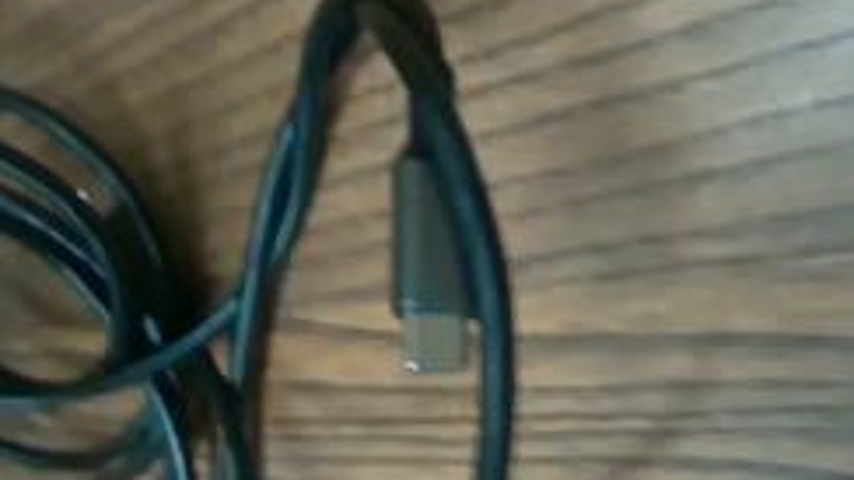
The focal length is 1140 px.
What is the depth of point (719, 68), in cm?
17.7
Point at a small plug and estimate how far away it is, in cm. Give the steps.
Location: (428, 257)
Opposite edges: (416, 138), (436, 368)
Apparent size = sqrt((436 - 416)^2 + (368 - 138)^2) = 231 px
True size: about 3.0 cm
Depth = focal length * true size / apparent size = 1140 * 3.0 / 231 = 14.8 cm
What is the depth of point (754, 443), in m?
0.186
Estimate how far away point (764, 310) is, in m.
0.180
